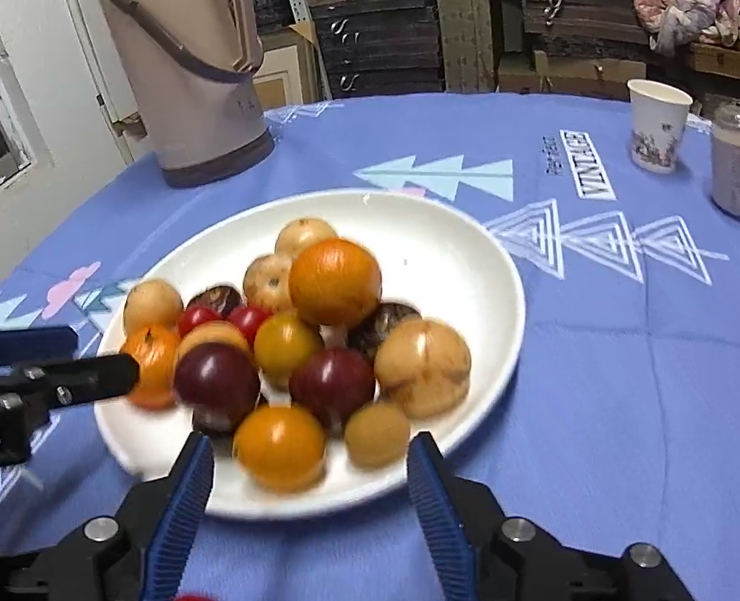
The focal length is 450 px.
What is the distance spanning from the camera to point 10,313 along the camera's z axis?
37.3 centimetres

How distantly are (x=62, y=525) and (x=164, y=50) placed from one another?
1.548 ft

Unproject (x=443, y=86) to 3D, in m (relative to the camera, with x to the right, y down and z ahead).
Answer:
(0.253, -0.689, 1.333)

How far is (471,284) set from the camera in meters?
0.27

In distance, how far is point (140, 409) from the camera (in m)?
0.23

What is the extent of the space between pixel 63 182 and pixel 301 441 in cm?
151.6

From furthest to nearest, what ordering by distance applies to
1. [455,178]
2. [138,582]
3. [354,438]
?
[455,178], [354,438], [138,582]

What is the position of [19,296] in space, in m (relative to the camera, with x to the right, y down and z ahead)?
(-0.389, -0.012, 0.393)

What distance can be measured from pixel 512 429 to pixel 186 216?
39.2 cm

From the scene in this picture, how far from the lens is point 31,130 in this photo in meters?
1.10

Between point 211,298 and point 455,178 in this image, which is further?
point 455,178

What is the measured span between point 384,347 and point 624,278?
0.19 meters

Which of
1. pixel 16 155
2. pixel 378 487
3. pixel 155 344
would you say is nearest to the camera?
pixel 378 487

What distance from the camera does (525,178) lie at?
0.40 meters

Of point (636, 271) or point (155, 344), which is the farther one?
point (636, 271)

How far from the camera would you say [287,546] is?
0.584 feet

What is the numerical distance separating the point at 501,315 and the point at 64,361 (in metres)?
0.20

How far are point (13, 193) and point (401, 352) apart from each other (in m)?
1.46

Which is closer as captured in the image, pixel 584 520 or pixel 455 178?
pixel 584 520

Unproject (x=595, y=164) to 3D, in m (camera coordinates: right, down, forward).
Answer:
(0.236, -0.141, 0.410)

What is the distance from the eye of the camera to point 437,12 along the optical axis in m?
1.17

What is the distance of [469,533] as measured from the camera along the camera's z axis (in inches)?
3.11

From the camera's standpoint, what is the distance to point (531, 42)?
1137 mm
